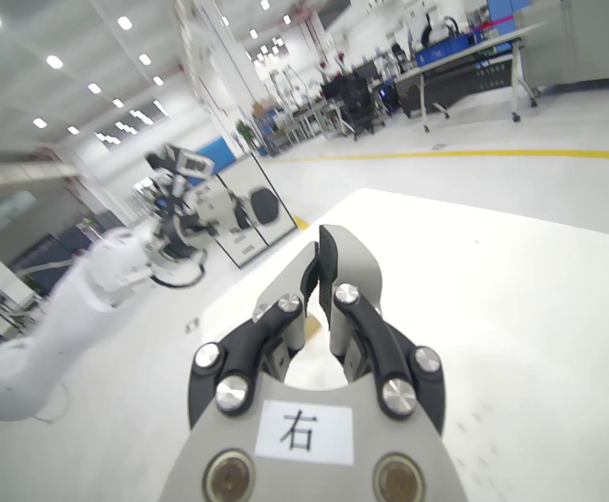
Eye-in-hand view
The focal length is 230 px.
How far does the camera sit from the spot at 467,149? Roughly is fine. Don't use digits.
one hundred ninety-two centimetres
what depth is the spot at 541,118 at
Roughly is fine. Don't use digits.
one hundred sixty-seven centimetres
Please give distance of the spot at 472,308 from the spot at 467,149. Roughly is fine. Don't use digits.
two hundred twenty-four centimetres
Who is nearer to the camera, the spot at 471,146 or the spot at 472,308?
the spot at 472,308
